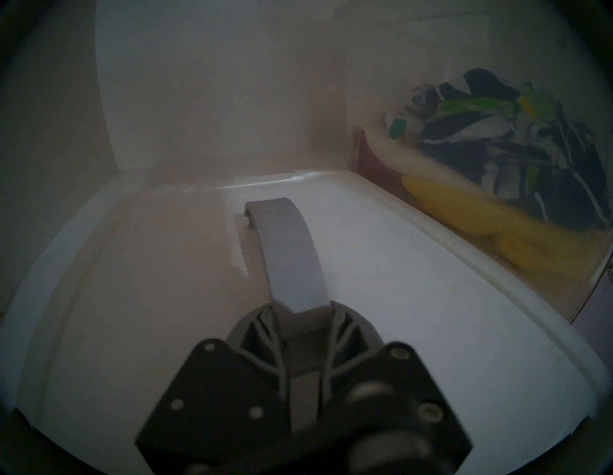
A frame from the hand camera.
<question>I want to know how far the grey strap handle at (291, 258) is from the camera. Answer in mm.</question>
<answer>Depth: 111 mm.</answer>
<question>am i right that the surface at (482, 161) is further from camera than the surface at (89, 119)</question>
<answer>no</answer>
<question>Depth-wise, which is further back, the surface at (369, 58) or the surface at (283, 278)?</question>
<answer>It's the surface at (369, 58).</answer>
